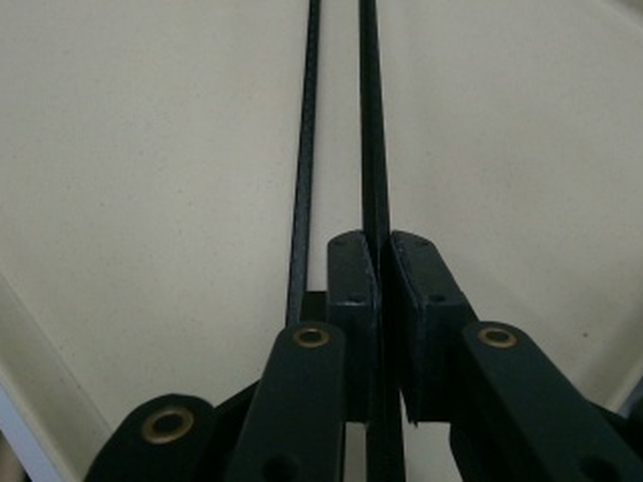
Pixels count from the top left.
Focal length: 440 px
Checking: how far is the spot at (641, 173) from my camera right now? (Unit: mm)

approx. 149 millimeters

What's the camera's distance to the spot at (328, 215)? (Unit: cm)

approx. 14.2 centimeters

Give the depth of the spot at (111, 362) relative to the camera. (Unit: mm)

approx. 123 millimeters

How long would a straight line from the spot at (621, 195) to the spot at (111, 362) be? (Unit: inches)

approx. 6.7 inches

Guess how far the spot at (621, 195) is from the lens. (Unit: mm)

approx. 145 millimeters

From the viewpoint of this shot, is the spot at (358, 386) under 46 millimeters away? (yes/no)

no

